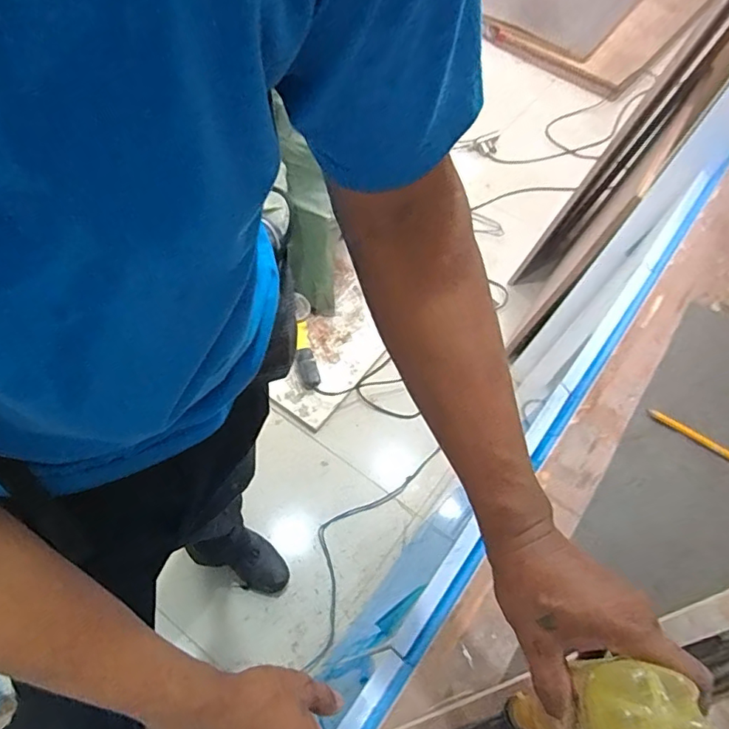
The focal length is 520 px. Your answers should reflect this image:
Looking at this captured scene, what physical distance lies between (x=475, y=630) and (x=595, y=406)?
0.316 metres

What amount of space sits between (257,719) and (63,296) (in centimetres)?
31.3

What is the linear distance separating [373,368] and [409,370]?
3.976ft

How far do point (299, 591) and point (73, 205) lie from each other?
121.1 cm

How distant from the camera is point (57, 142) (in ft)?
0.602

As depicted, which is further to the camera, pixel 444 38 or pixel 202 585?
pixel 202 585

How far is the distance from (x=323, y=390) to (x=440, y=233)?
3.979 ft

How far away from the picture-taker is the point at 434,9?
0.255m

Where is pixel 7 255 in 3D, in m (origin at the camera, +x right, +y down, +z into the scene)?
(-0.144, -0.043, 0.195)

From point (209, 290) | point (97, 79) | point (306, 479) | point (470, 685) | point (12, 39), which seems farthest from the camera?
point (306, 479)

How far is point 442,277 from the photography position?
367 mm

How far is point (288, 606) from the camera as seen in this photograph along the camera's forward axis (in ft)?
3.973

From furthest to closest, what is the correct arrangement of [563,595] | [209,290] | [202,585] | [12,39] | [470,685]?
[202,585] → [470,685] → [563,595] → [209,290] → [12,39]

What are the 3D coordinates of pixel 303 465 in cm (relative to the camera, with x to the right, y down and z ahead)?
(-18.3, 28.9, 143.0)

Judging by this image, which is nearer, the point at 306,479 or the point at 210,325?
the point at 210,325

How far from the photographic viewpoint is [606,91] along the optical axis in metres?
2.585

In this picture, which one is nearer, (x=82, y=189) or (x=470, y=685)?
(x=82, y=189)

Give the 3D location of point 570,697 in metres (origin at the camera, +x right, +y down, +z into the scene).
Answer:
(0.128, 0.215, 0.337)

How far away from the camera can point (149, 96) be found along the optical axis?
0.194m

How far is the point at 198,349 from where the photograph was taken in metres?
0.333

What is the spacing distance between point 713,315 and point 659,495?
300mm

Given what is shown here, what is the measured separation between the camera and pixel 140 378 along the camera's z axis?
0.304m

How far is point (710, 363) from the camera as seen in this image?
754 millimetres
